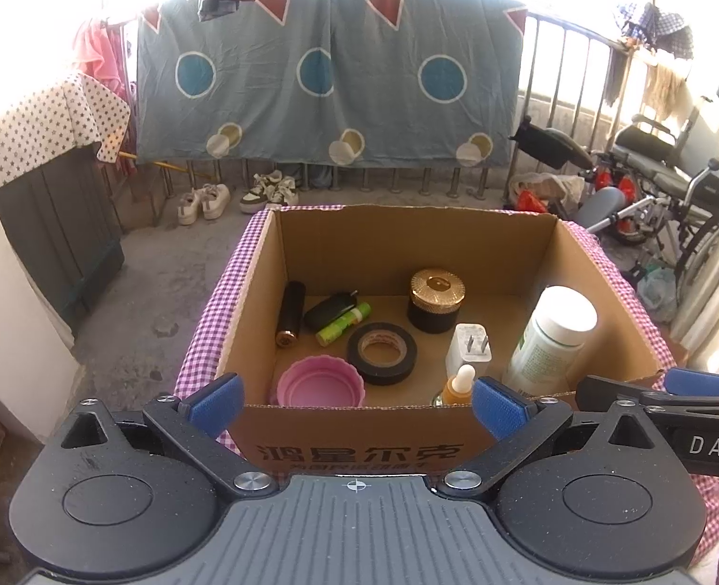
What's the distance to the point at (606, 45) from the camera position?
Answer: 1.056 m.
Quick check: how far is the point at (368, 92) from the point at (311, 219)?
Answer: 1.222 m.
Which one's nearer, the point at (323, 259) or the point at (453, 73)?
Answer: The point at (323, 259).
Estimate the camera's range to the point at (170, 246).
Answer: 1.271 m.
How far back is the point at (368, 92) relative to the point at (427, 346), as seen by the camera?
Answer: 0.955 m.
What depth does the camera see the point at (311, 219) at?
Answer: 0.335 m.
